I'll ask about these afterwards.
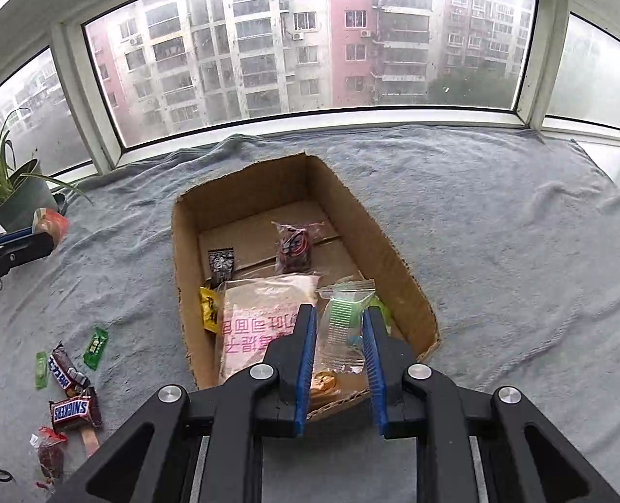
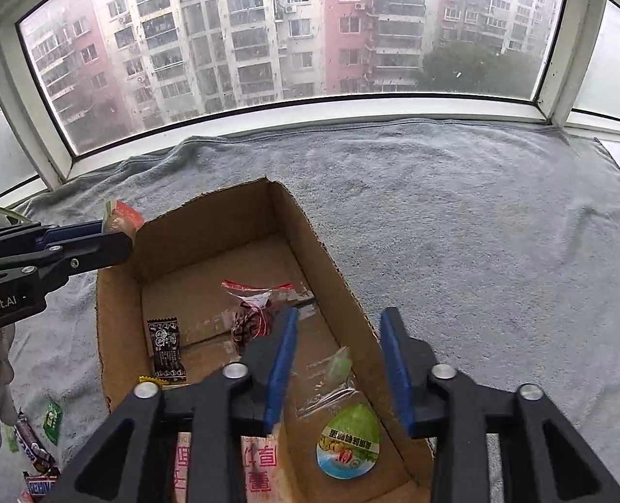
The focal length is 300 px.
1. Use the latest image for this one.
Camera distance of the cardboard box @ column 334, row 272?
0.186 metres
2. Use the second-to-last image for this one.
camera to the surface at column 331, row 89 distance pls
0.470 metres
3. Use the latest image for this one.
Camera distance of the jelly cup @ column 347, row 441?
0.154 metres
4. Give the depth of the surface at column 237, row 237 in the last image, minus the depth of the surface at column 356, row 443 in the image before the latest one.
0.073 metres
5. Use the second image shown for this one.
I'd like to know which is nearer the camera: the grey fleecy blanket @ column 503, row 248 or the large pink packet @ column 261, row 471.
the large pink packet
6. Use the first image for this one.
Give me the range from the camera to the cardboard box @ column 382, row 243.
0.246 metres
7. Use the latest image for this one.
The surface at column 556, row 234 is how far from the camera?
0.253 metres
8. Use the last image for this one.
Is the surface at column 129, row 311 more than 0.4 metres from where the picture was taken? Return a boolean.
false
